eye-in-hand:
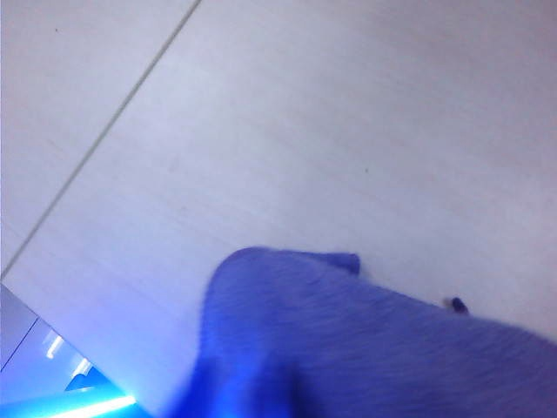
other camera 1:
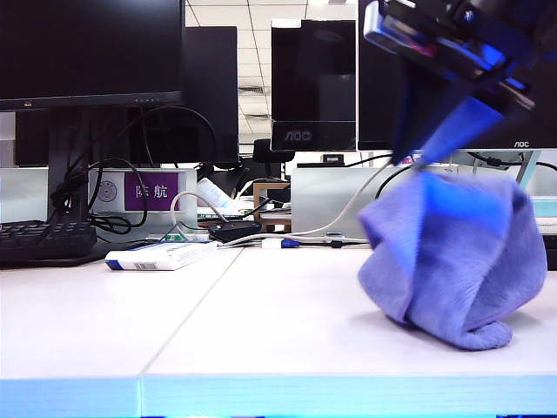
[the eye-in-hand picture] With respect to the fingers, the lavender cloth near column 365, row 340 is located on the right.
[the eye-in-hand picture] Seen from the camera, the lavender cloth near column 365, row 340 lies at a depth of nineteen centimetres.
